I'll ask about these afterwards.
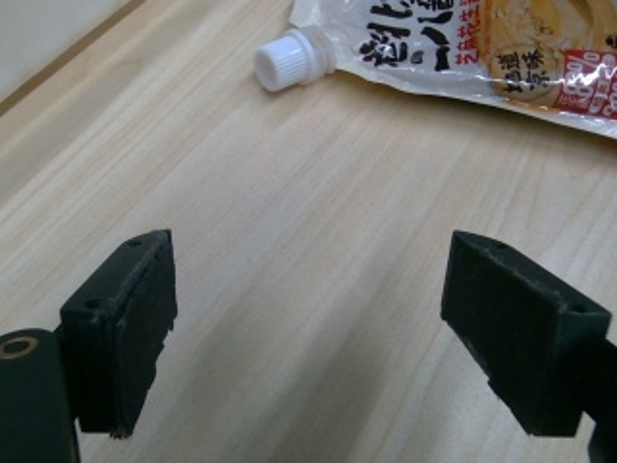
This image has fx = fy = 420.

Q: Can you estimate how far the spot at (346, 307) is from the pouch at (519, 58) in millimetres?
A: 115
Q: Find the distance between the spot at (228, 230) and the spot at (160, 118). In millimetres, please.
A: 56
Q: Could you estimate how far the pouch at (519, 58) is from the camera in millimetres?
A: 162
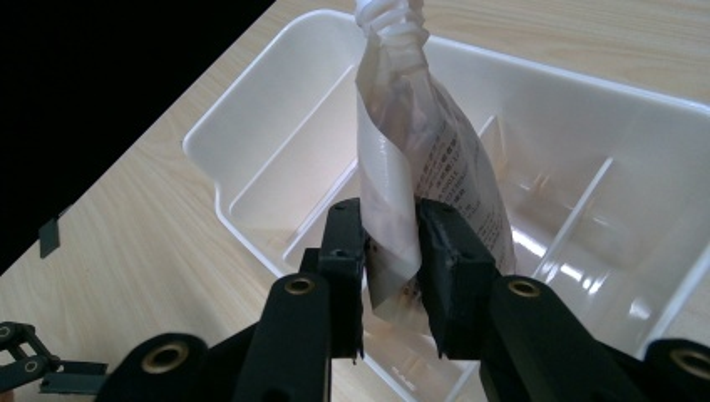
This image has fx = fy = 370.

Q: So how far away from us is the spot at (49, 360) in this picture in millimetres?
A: 181
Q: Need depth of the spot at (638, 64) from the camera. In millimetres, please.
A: 233
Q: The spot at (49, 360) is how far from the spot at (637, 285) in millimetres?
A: 297
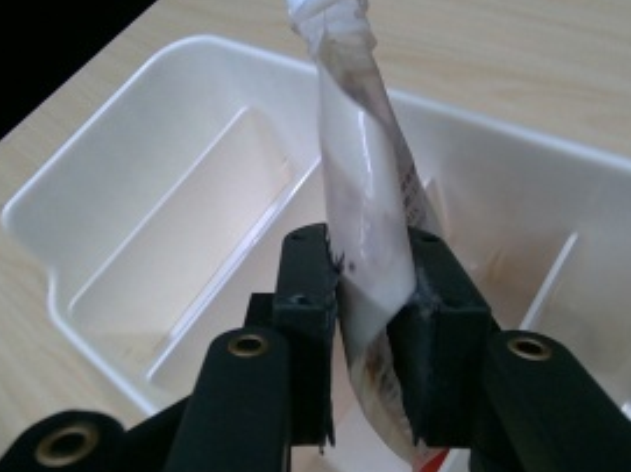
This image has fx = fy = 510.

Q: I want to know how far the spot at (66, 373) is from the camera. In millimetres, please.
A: 271
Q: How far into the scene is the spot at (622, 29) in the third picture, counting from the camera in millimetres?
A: 285
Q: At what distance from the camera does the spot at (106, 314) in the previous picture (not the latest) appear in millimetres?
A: 307
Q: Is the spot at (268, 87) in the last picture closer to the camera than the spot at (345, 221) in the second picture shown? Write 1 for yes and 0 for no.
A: 0
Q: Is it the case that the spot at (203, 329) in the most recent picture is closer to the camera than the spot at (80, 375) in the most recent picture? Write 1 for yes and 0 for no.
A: 1
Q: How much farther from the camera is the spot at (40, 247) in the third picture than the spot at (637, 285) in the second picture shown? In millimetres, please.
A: 40
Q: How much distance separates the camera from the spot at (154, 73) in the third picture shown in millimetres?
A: 233
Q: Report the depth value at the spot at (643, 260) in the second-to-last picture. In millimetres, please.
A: 184
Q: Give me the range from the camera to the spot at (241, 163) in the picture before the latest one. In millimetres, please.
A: 241
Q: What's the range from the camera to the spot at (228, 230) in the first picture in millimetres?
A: 140
